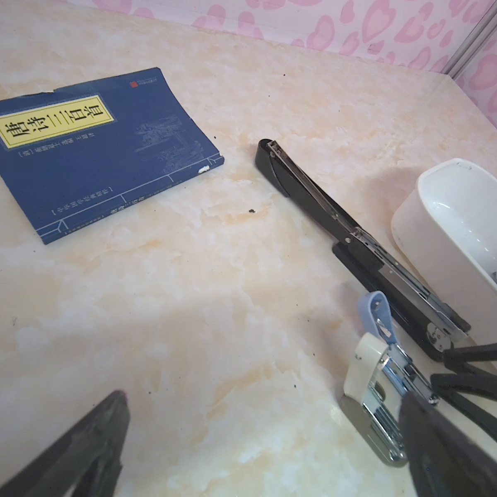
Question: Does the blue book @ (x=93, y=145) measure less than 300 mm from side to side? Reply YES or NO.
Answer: YES

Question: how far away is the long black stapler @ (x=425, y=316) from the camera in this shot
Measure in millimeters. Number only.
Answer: 279

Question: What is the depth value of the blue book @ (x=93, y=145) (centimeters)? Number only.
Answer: 26.1

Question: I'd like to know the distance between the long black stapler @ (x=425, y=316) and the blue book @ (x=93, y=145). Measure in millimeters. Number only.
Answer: 357

